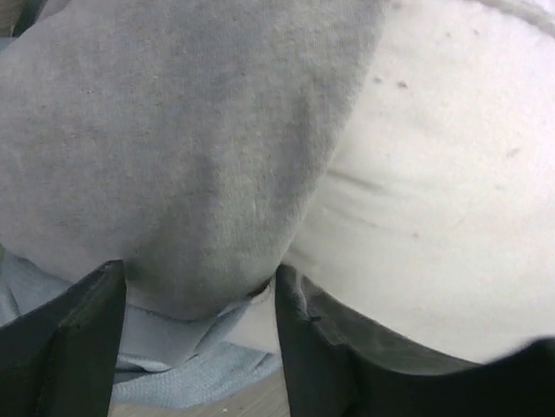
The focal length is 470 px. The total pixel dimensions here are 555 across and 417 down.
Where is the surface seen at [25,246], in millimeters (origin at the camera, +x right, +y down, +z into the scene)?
(-94, 14, 162)

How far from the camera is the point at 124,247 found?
146 millimetres

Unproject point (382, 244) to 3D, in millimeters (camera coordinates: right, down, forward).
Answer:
(31, 11, 150)

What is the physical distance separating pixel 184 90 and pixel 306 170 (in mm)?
39

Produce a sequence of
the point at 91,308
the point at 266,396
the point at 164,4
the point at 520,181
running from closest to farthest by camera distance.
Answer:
the point at 91,308
the point at 164,4
the point at 520,181
the point at 266,396

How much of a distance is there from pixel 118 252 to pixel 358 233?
7.7cm

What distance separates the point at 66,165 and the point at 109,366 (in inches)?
2.50

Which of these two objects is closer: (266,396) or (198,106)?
(198,106)

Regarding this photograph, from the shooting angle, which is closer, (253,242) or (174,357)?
(253,242)

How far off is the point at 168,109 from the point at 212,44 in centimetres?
2.1

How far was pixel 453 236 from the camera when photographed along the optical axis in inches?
6.12

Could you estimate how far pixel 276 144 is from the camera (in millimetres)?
122

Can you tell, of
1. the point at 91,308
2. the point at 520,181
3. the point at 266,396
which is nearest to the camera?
the point at 91,308

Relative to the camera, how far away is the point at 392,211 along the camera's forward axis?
0.469ft

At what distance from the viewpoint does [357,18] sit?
0.362 ft

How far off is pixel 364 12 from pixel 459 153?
0.053 meters

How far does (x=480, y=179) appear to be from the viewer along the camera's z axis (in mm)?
146

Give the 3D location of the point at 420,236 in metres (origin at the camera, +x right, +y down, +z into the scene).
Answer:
(0.043, 0.009, 0.153)

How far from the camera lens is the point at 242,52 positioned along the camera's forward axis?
0.384ft

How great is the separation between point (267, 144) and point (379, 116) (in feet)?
0.098

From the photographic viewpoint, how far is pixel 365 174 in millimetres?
134

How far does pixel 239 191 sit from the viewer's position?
0.127 metres
